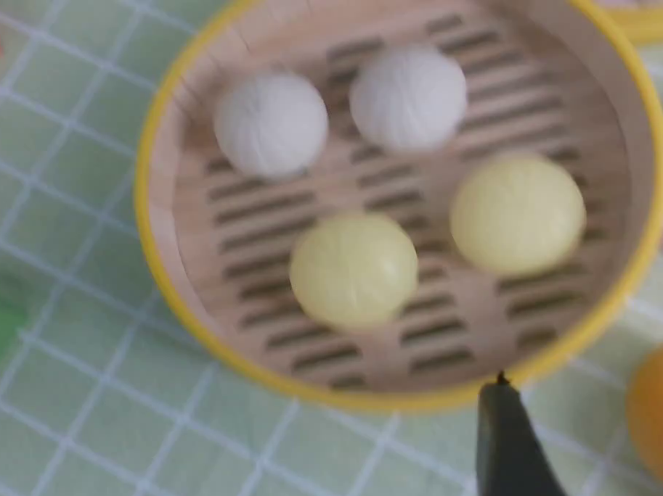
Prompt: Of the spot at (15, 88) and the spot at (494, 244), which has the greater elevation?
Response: It's the spot at (494, 244).

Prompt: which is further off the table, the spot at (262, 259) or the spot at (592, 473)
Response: The spot at (262, 259) is higher.

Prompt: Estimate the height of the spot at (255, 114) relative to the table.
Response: It's 5.9 cm up.

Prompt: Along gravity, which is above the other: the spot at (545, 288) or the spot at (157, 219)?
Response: The spot at (157, 219) is higher.

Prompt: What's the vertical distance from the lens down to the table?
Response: It's 32.7 cm up.

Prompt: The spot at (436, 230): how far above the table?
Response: Its height is 2.6 cm.

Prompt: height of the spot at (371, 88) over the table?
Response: It's 3.6 cm up.

